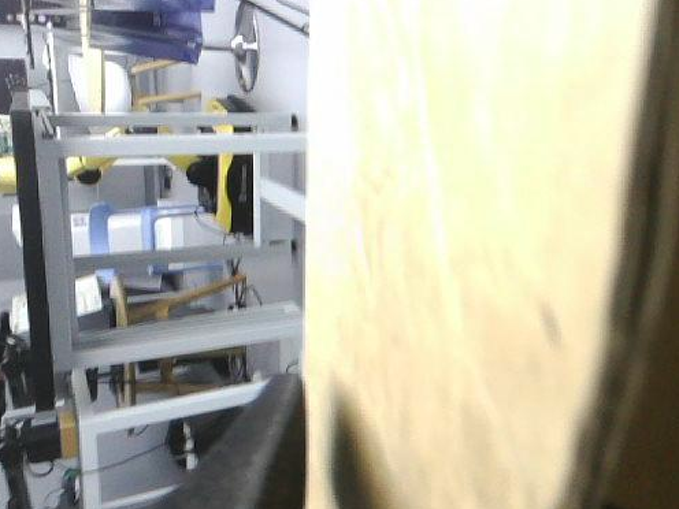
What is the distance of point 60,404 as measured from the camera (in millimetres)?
2057

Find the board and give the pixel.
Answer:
[475,220]

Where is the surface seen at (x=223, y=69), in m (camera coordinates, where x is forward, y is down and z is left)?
(3.921, -1.073, 0.666)

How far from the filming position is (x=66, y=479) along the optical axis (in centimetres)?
215.0

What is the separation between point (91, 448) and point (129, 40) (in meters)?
1.453

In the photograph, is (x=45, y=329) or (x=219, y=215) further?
(x=219, y=215)

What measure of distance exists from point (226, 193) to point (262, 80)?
2.040ft

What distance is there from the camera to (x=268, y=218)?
348.1 centimetres

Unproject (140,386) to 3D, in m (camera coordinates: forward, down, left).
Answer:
(3.480, 0.667, 1.003)

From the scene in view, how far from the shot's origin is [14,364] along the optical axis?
2.311m

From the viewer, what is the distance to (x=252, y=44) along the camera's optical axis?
11.745 ft

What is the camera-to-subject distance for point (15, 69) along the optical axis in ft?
18.016

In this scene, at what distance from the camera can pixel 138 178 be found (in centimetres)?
561.4

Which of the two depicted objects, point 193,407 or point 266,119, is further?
point 266,119

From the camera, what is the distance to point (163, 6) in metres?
2.324

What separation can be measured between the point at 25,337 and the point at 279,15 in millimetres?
1616

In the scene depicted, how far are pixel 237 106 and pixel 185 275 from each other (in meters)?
1.750

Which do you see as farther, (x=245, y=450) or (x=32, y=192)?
(x=32, y=192)
